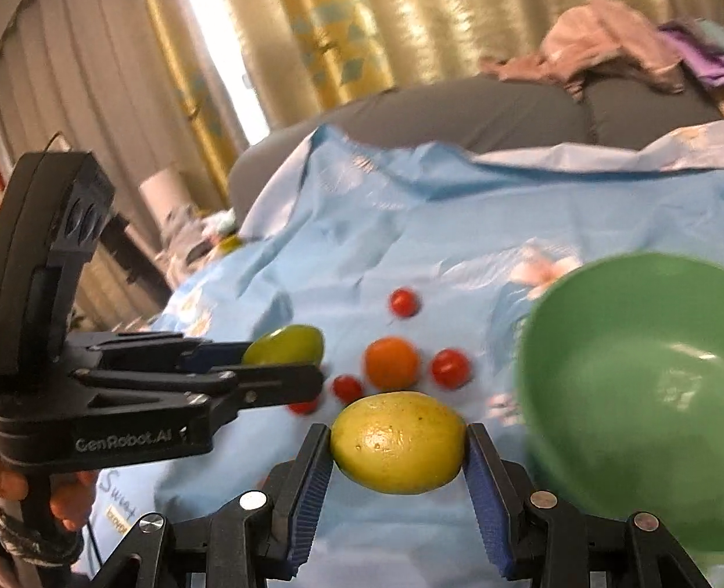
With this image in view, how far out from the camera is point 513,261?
1.031 feet

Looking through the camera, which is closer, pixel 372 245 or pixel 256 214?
pixel 372 245

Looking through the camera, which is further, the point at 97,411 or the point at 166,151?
the point at 166,151

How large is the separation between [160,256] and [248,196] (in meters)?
0.28

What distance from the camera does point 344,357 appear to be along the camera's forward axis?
338 mm

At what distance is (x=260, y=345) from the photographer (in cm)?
16.7

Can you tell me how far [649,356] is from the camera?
0.637 ft

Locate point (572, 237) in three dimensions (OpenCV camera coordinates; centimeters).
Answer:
(23.1, -7.0, 34.8)

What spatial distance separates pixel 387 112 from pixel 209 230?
50.8 centimetres

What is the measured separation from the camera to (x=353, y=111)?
64.3 centimetres

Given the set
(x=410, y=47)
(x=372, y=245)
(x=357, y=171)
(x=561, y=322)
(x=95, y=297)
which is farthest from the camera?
(x=95, y=297)

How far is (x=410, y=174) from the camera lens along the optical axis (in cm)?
56.7

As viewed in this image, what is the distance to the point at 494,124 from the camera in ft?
1.73

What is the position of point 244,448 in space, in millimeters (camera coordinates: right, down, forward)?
(-106, 131, 281)

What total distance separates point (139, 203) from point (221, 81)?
714 mm

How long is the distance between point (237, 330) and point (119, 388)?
342mm

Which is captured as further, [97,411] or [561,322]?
[561,322]

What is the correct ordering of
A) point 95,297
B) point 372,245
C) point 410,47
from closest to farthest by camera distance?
point 372,245, point 410,47, point 95,297

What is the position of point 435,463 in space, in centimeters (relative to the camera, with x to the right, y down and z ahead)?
(2.1, 5.0, 9.6)

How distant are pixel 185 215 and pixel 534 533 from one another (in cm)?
94.5

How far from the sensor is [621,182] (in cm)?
43.3

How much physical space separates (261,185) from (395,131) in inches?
12.34

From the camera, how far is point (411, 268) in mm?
373
